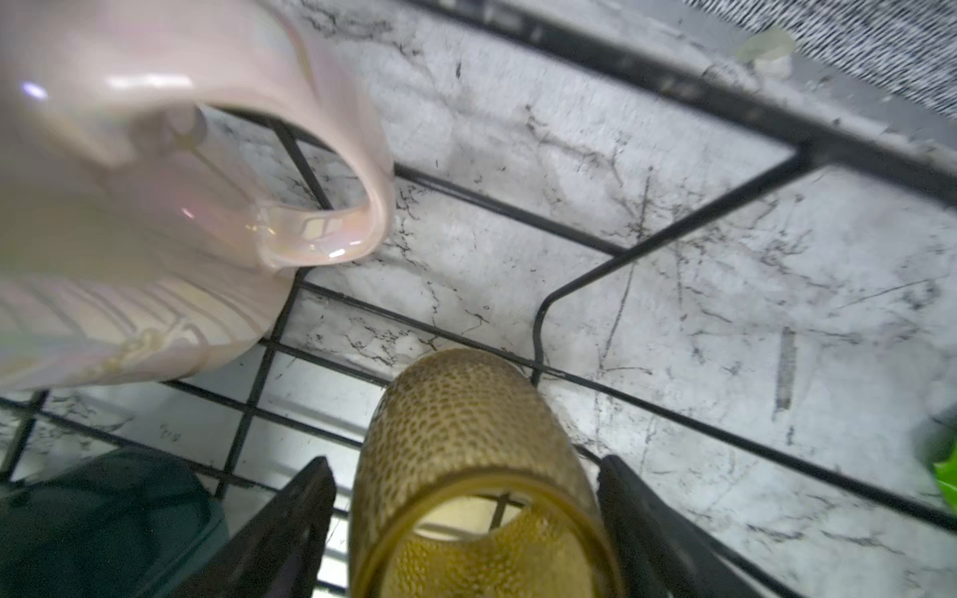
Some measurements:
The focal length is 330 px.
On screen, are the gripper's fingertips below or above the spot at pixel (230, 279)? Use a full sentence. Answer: In the camera image, the gripper's fingertips are below the spot at pixel (230, 279).
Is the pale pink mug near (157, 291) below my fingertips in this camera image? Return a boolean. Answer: False.
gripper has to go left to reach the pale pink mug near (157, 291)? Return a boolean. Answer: true
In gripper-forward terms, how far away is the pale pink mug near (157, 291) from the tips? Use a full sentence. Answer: In the pointing direction, the distance still to close between the jaws and the pale pink mug near (157, 291) is 0.3 inches.
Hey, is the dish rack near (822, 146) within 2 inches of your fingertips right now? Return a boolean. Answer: false
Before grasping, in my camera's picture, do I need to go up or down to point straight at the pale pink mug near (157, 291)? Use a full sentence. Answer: To point right at the pale pink mug near (157, 291), the image-frame shift for the gripper is up.
